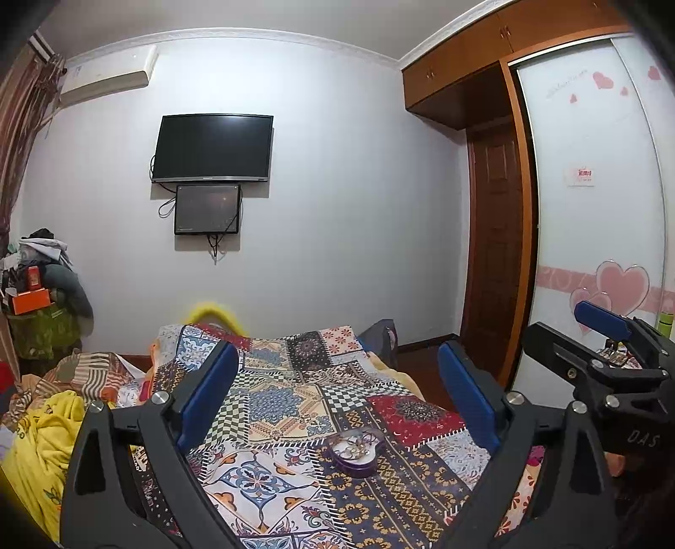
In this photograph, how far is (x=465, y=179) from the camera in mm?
2058

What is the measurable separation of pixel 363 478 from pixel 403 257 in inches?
68.74

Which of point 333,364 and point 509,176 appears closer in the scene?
point 333,364

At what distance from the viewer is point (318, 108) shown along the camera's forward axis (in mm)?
1532

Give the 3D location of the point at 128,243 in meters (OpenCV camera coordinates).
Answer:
(-1.272, -0.175, 1.189)

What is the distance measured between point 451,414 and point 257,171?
148.0 centimetres

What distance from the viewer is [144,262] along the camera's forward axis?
124.8 centimetres

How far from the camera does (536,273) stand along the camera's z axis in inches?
39.19

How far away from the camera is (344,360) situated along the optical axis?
885mm

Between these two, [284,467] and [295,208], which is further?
[295,208]

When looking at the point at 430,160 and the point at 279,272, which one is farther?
the point at 430,160

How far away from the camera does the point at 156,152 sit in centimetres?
112.4

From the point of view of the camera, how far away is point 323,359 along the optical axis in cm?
88.3

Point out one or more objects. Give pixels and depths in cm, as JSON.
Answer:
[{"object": "patchwork bedspread", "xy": [274, 405], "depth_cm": 49.1}, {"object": "purple heart-shaped tin", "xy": [354, 453], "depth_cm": 34.9}]

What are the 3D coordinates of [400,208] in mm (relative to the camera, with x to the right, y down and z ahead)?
(466, -479, 1870)

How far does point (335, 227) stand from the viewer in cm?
169.4

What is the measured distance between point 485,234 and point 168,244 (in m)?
2.342

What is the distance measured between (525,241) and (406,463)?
1.132 metres
